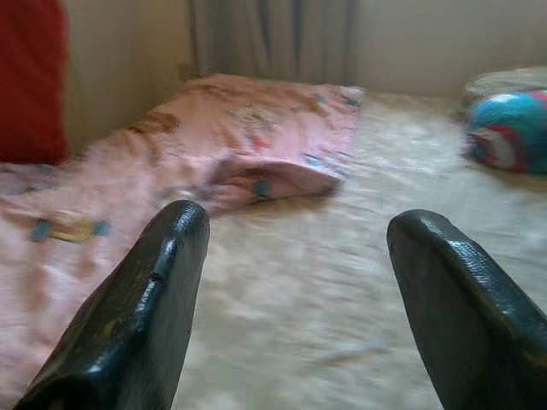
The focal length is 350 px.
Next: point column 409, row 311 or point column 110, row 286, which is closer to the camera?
point column 110, row 286
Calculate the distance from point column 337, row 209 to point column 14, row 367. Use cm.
58.8 centimetres
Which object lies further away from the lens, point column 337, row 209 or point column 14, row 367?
point column 337, row 209
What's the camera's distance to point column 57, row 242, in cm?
56.6 centimetres
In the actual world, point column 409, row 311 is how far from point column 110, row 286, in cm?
7.3 centimetres
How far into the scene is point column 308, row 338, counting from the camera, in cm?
48.5 centimetres
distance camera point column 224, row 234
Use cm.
66.3 centimetres
